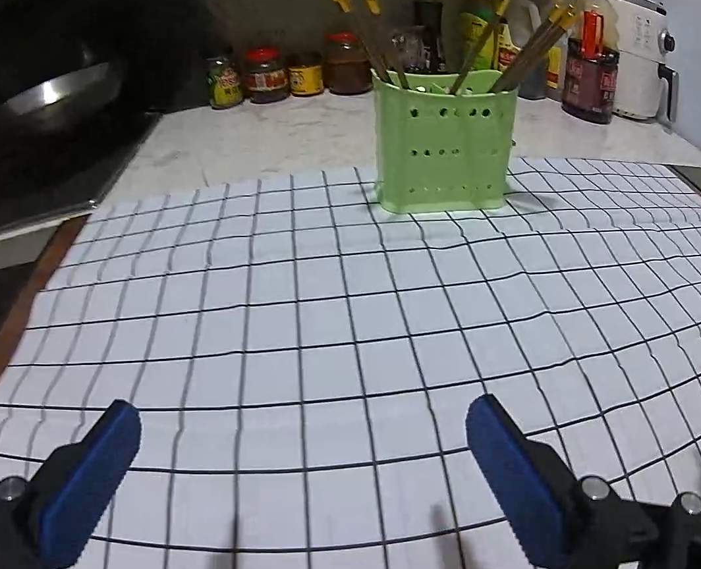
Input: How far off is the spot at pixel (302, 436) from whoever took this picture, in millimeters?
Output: 232 mm
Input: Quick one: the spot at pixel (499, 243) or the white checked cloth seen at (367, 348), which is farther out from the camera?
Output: the spot at pixel (499, 243)
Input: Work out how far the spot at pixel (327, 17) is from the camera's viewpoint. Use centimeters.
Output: 71.2 cm
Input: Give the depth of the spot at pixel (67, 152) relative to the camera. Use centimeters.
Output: 56.1 cm
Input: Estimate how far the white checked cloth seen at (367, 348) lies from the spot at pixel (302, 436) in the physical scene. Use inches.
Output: 3.2 in
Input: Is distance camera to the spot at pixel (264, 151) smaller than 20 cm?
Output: no
